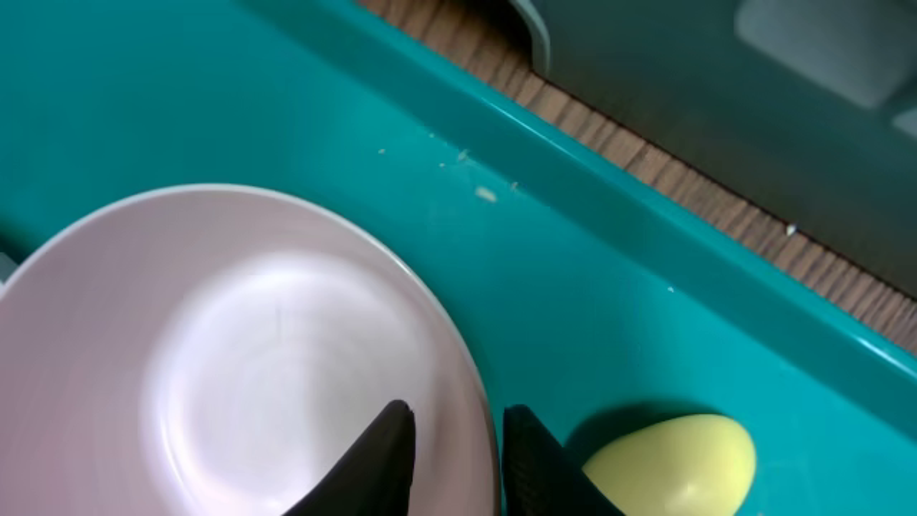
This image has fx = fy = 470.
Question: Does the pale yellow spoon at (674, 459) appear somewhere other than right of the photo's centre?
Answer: no

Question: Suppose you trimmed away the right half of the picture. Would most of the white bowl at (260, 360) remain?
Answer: yes

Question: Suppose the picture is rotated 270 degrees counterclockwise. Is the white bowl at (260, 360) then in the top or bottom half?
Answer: top

